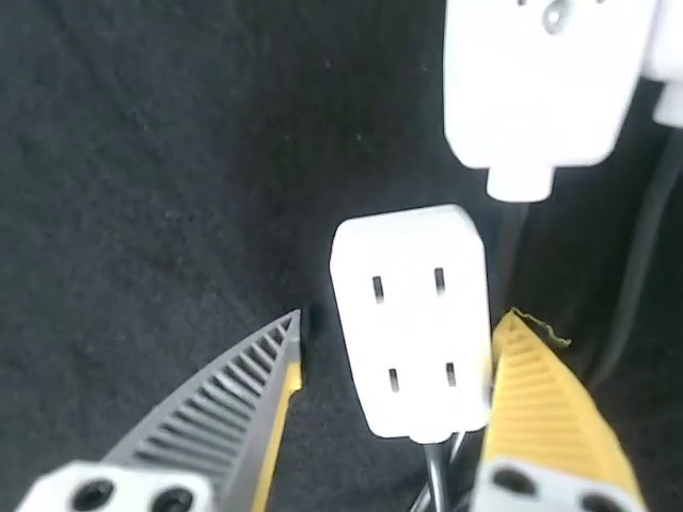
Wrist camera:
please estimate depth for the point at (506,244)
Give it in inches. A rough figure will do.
Roughly 5 in from the viewpoint.
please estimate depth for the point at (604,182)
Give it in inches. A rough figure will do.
Roughly 5 in from the viewpoint.
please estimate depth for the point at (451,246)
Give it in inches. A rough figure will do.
Roughly 4 in from the viewpoint.
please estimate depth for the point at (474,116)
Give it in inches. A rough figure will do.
Roughly 4 in from the viewpoint.
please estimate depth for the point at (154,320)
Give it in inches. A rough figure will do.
Roughly 6 in from the viewpoint.
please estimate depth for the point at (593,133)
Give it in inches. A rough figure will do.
Roughly 4 in from the viewpoint.
